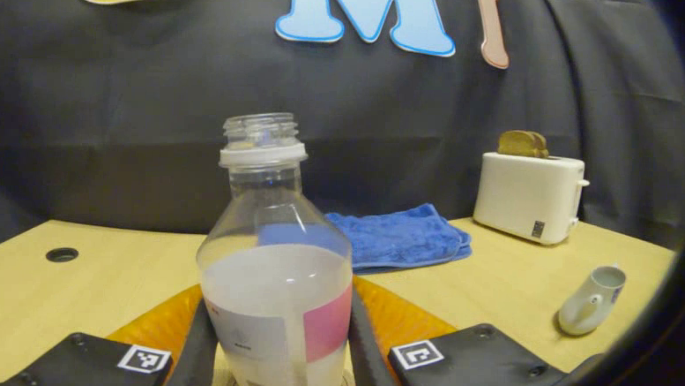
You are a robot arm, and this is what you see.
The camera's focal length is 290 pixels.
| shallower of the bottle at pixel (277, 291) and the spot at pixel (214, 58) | the bottle at pixel (277, 291) |
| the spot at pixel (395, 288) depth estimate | 33.7 centimeters |
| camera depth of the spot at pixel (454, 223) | 59.7 centimeters |
